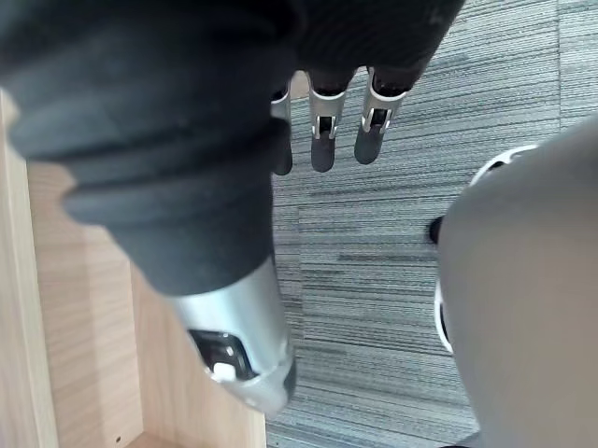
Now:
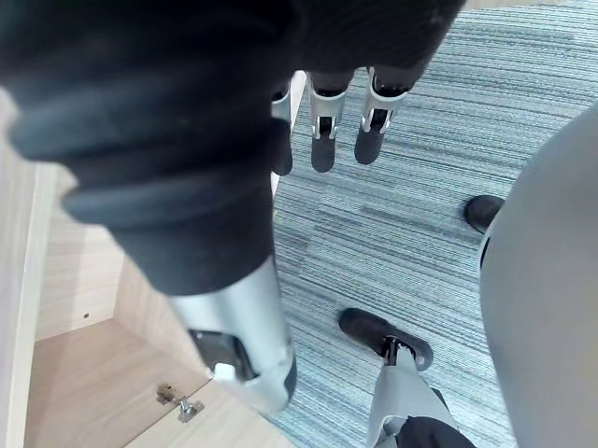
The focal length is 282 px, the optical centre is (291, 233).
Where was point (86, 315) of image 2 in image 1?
[118, 439]
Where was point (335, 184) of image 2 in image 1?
[308, 242]
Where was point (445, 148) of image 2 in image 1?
[391, 184]
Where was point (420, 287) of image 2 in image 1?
[418, 316]
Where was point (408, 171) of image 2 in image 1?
[367, 213]
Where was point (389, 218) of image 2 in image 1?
[366, 260]
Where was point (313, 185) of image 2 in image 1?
[288, 248]
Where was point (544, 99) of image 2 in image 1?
[461, 117]
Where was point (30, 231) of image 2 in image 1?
[37, 420]
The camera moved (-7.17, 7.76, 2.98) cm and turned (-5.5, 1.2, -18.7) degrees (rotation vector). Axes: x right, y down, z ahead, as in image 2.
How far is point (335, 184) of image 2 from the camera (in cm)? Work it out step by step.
Same point in image 1: (308, 242)
Lens distortion: small
With the camera's turn undone = (308, 242) rotated by (5.5, -1.2, 18.7) degrees = (303, 219)
Disparity in y = 219 - 184 = 35 px
Pixels from centre = 219 - 233 = -14 px
Depth = (focal length · move down - pixels from centre · move ahead) / disparity = (282 · 7.76 - (-14) · 2.98) / 35 = (2188.32 - (-41.72)) / 35 = 2230.04 / 35 = 63.7 cm
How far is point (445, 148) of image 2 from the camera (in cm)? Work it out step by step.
Same point in image 1: (391, 184)
Lens distortion: small
With the camera's turn undone = (391, 184) rotated by (5.5, -1.2, 18.7) degrees = (401, 191)
Disparity in x = 401 - 445 = -44 px
Pixels from centre = 401 - 291 = 110 px
Depth = (focal length · move right - pixels from centre · move ahead) / disparity = (282 · (-7.17) - 110 · 2.98) / (-44) = (-2021.94 - 327.8) / (-44) = -2349.74 / (-44) = 53.4 cm
